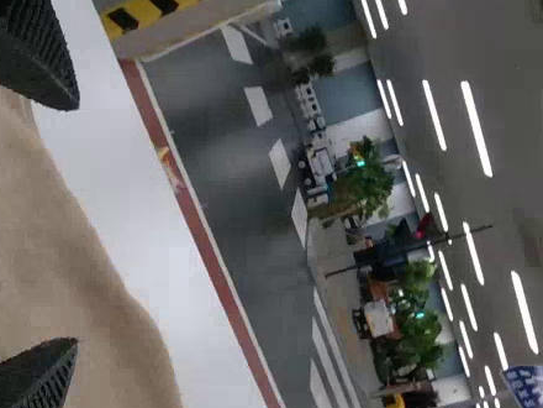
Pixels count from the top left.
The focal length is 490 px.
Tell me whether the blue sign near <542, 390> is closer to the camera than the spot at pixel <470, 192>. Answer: Yes.
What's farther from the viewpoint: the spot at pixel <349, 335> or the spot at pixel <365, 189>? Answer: spot at pixel <365, 189>
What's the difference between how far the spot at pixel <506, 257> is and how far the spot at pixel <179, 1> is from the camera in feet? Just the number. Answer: 15.7
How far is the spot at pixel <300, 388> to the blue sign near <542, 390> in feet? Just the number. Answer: 6.3
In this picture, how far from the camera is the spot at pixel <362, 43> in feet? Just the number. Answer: 44.4
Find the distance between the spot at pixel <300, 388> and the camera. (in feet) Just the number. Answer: 13.7
